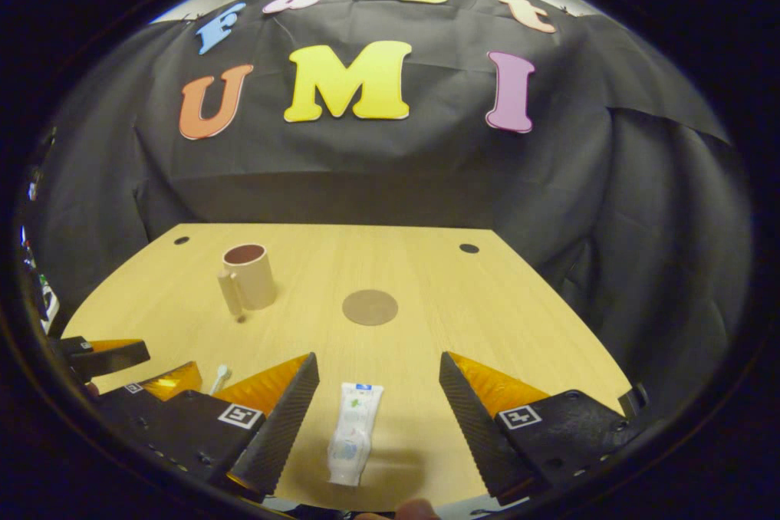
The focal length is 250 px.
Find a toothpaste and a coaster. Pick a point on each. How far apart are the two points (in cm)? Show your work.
Toothpaste: pixel (349, 448), depth: about 18.8 cm
Coaster: pixel (370, 307), depth: about 41.0 cm
Gap across the image: about 13.0 cm
Depth gap = 41.0 - 18.8 = 22.2 cm
Total distance = sqrt(gap across the image^2 + depth gap^2) = sqrt(13.0^2 + 22.2^2) = 25.7 cm
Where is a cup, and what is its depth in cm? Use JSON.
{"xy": [247, 273], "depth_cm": 34.6}
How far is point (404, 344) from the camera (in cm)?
33.8
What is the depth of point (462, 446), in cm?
19.2
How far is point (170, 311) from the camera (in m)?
0.359
